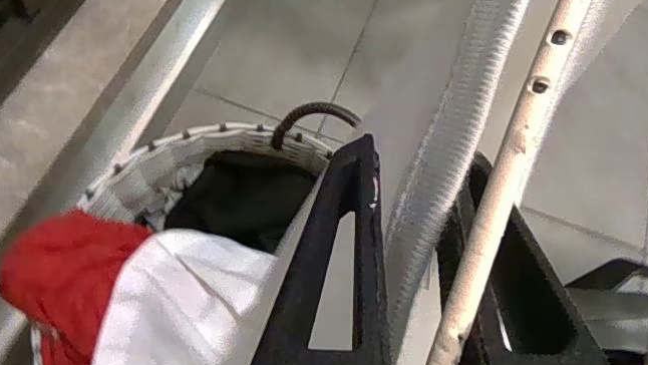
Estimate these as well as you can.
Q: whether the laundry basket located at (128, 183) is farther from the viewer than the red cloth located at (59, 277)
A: Yes.
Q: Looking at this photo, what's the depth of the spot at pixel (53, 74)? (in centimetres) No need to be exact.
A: 81cm.
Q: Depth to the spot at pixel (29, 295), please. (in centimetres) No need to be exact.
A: 59cm.
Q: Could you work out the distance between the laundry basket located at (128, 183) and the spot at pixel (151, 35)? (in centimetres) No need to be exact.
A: 28cm.
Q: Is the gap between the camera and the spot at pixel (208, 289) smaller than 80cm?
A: Yes.
